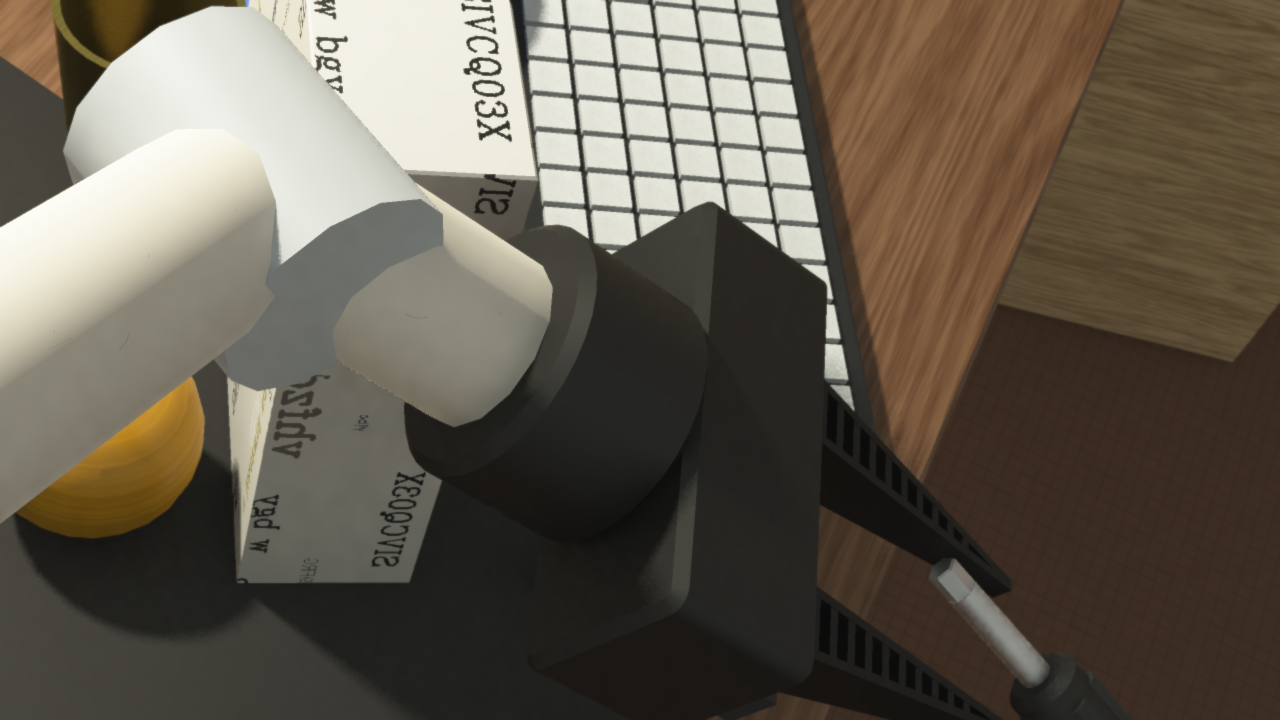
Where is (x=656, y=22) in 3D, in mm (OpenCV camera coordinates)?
(7, -141, 926)

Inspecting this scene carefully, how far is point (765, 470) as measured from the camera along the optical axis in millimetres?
547

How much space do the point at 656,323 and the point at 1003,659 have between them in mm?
183

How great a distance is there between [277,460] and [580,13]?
0.991ft

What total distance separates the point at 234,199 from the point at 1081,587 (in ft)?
4.80

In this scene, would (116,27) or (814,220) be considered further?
(814,220)

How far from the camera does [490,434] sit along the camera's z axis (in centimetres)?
51.3

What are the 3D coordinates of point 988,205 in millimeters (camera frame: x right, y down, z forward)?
(146, -65, 933)

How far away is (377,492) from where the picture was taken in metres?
0.71

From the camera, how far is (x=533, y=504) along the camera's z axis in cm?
52.7

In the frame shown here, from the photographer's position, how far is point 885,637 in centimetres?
58.9

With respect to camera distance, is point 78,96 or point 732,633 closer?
point 732,633

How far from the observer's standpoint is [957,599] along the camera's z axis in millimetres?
636

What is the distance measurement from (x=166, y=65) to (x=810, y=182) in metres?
0.45

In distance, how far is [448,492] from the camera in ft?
2.56

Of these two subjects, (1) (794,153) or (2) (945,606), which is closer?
(1) (794,153)

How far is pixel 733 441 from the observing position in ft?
1.78

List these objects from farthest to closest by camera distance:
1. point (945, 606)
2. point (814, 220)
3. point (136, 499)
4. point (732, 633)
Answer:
point (945, 606) → point (814, 220) → point (136, 499) → point (732, 633)

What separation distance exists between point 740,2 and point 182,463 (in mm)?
351

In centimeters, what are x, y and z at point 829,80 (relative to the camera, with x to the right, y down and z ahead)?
(8.1, -12.0, 95.4)

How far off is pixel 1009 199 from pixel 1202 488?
1.06 metres

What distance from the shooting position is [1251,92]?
5.768 feet

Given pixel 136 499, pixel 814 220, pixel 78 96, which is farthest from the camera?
pixel 814 220
